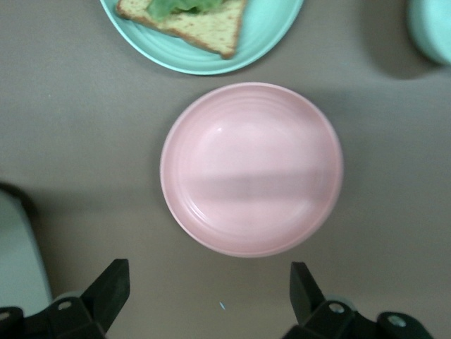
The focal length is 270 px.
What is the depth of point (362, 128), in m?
0.317
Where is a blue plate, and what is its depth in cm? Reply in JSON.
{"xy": [266, 19], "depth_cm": 27.3}
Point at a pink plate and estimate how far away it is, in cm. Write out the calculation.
Location: (251, 169)
Endpoints: (160, 169), (342, 169)
Apparent size = 342 − 160 = 182 px
Actual size ≈ 20.5 cm
Depth = focal length × actual size / apparent size = 270 × 20.5 / 182 = 30.4 cm
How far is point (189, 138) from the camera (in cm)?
30.3
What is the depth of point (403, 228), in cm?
35.5
